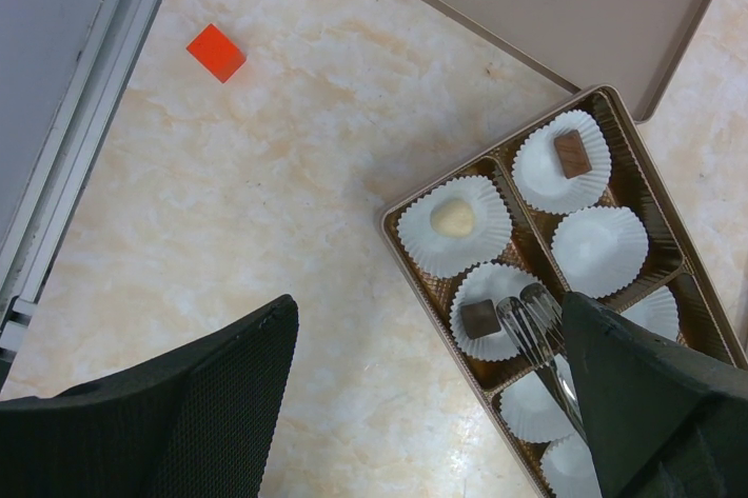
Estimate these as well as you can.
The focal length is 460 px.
Input: From the camera's perspective, should a hand pushing the paper cup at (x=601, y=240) sideways toward the gripper start on its right or left side?
Output: right
Input: If the camera pans steadily, which direction, right or left, makes the paper cup drop out of view soonest?
Output: left
